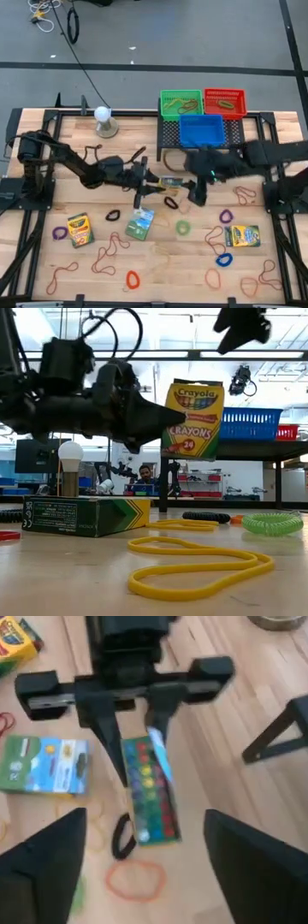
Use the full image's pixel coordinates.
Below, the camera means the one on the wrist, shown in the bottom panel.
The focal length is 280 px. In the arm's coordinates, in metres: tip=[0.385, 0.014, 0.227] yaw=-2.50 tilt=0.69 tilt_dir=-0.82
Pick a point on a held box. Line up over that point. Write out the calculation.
Held box: pixel (150, 790)
Spot straight below the gripper: (151, 840)
Offset right in the image ~ 0.001 m
Offset up in the image ~ 0.037 m
Image right, in the arm's axes = (cos(yaw), sin(yaw)) = (cos(-2.50), sin(-2.50)) = (-0.801, -0.598)
Image up, in the arm's axes = (-sin(yaw), cos(yaw)) = (0.598, -0.801)
Move = offset right * image right + offset up * image up = 0.001 * (-0.801, -0.598) + 0.037 * (0.598, -0.801) = (0.021, -0.030) m
Target = tip + move = (0.385, 0.014) + (0.021, -0.030) = (0.406, -0.016) m
Distance to move = sqrt(0.021**2 + (-0.030)**2) = 0.037 m
Lined up before moving (within 0.02 m)? 0.037 >= 0.02, so no
